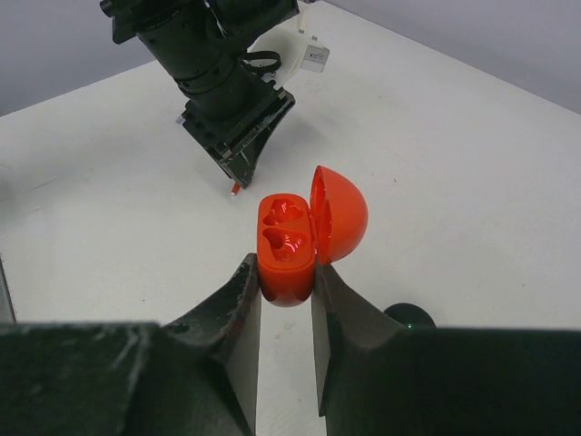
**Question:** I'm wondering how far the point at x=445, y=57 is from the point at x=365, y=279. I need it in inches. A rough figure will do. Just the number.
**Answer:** 18

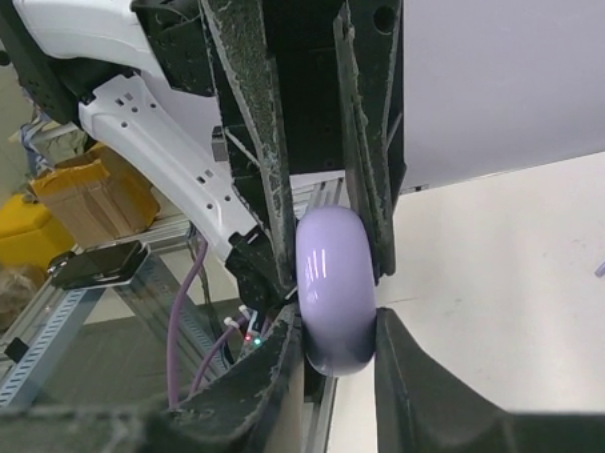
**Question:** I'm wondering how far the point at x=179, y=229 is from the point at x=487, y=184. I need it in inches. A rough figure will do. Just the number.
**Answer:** 20

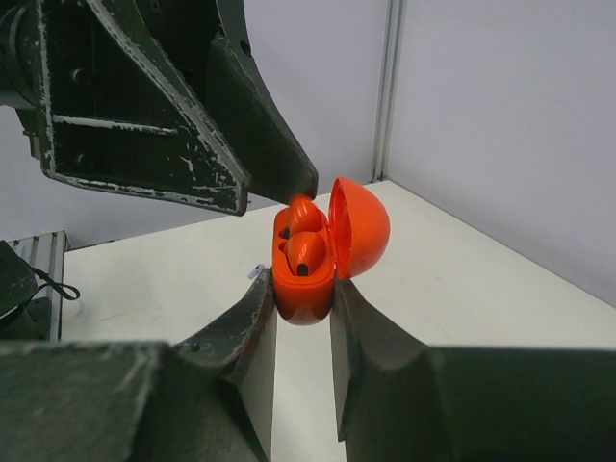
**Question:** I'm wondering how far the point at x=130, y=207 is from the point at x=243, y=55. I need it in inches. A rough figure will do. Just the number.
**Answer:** 26

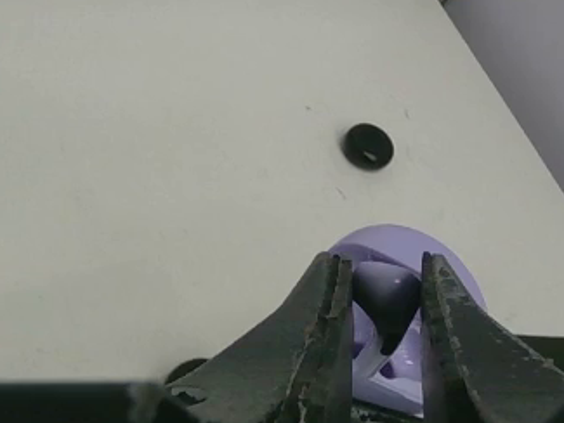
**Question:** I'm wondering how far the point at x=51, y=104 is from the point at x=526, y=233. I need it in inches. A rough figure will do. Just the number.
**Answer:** 18

